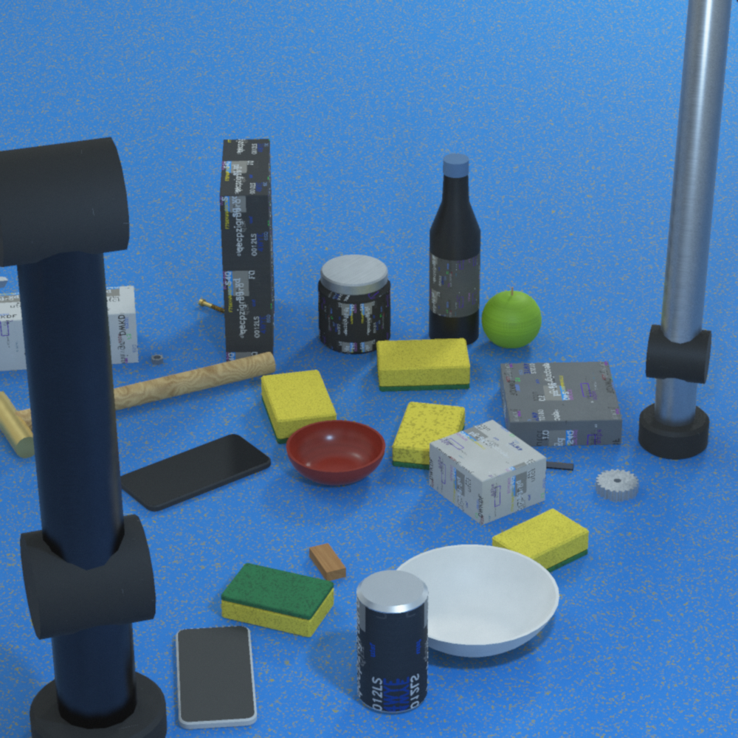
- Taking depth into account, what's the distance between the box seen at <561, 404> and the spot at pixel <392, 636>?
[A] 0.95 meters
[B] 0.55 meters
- B
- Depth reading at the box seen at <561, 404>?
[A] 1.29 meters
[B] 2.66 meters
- B
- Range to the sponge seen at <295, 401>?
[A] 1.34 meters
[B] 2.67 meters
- B
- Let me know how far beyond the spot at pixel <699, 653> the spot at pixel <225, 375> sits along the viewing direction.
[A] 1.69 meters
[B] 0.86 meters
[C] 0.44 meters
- C
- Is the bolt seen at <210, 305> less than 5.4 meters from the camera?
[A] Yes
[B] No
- A
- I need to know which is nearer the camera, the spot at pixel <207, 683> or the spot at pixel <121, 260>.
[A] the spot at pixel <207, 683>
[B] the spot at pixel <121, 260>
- A
